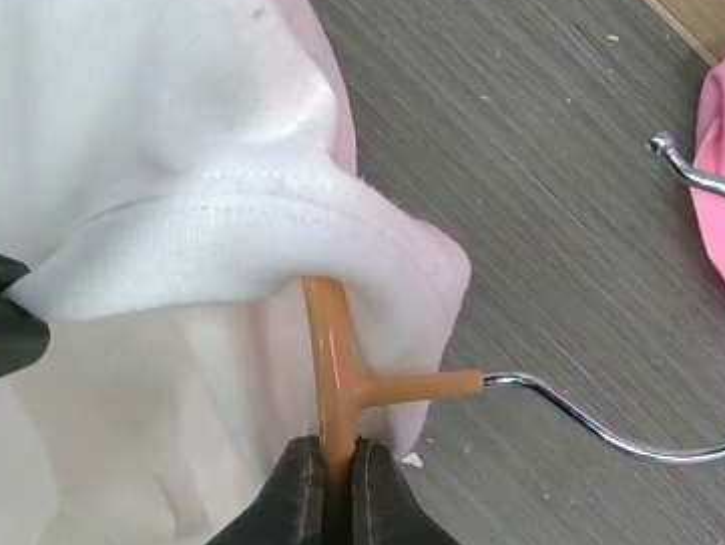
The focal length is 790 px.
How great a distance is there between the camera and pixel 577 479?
1.234 ft

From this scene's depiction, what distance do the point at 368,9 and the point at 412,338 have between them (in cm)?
31.8

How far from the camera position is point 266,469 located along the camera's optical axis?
149 mm

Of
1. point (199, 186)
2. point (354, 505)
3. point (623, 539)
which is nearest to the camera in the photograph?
point (354, 505)

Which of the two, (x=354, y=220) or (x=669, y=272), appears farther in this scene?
(x=669, y=272)

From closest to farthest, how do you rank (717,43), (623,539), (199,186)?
(199,186) → (623,539) → (717,43)

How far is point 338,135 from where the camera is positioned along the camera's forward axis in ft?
0.454

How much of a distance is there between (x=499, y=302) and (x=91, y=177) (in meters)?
0.274

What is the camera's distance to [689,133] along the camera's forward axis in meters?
0.412

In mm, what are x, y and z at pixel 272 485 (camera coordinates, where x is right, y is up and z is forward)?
(-13, -31, 114)

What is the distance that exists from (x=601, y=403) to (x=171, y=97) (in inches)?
11.91

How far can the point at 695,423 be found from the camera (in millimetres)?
384

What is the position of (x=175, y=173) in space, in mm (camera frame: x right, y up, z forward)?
(-32, 16, 136)

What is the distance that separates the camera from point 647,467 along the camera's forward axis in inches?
14.92

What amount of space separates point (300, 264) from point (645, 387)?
0.305 metres

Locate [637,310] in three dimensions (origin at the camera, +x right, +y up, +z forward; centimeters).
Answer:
(13.7, -1.9, 39.3)

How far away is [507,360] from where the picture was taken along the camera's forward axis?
386 millimetres

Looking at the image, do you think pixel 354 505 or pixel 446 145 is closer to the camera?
pixel 354 505

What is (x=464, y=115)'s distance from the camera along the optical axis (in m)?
0.409

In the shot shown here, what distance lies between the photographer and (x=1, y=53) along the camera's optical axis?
0.512 feet

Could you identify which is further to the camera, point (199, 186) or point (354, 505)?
point (199, 186)

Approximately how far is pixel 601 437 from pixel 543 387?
1.47 inches
